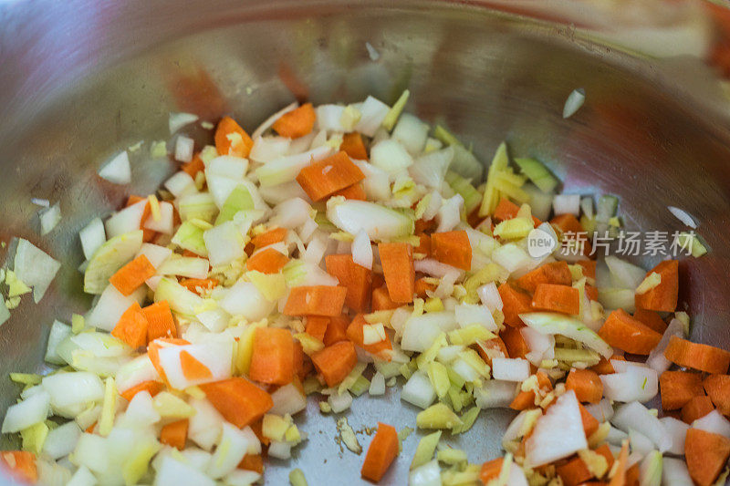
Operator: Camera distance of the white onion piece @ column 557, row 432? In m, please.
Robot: 0.236 m from the camera.
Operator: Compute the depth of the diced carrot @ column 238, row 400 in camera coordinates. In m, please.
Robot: I'd estimate 0.238 m.
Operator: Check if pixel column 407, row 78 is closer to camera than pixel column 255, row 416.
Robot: no
